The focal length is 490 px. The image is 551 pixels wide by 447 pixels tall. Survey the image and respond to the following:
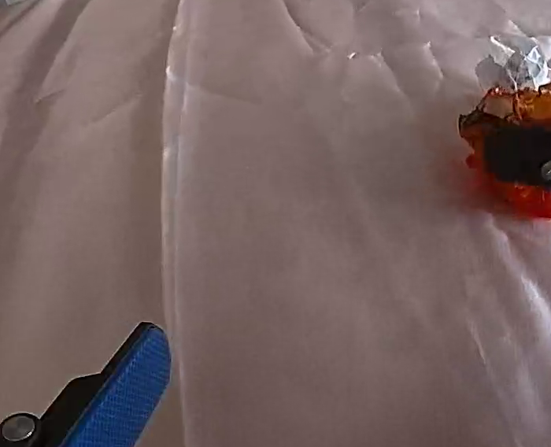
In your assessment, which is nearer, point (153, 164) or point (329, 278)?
point (329, 278)

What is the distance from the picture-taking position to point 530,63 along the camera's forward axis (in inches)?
7.26

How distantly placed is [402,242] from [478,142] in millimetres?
50

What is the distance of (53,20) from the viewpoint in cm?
30.1

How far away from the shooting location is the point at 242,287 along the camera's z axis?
0.565 ft

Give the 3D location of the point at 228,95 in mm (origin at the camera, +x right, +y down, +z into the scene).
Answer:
(-24, -62, 234)

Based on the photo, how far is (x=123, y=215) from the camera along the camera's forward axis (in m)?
0.196

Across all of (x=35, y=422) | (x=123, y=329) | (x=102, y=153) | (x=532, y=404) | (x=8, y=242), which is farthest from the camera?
(x=102, y=153)

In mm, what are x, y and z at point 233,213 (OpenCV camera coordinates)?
(-17, -4, 192)

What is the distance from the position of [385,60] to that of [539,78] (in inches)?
3.41

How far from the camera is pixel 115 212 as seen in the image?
0.646ft

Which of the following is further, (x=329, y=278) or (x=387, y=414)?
(x=329, y=278)

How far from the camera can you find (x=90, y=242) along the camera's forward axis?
0.189 meters

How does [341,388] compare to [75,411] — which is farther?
[341,388]

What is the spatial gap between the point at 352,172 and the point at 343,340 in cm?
7.4

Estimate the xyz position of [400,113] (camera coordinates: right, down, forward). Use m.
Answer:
(0.058, -0.052, 0.218)

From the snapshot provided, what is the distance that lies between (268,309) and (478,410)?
78 mm

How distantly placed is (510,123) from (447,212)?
0.044 metres

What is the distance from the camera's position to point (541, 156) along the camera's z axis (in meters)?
0.120

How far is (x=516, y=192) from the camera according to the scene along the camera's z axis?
174mm

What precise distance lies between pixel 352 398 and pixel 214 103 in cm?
15.1

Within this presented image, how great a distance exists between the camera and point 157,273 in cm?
17.9

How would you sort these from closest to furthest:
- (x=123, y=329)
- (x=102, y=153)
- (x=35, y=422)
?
(x=35, y=422), (x=123, y=329), (x=102, y=153)
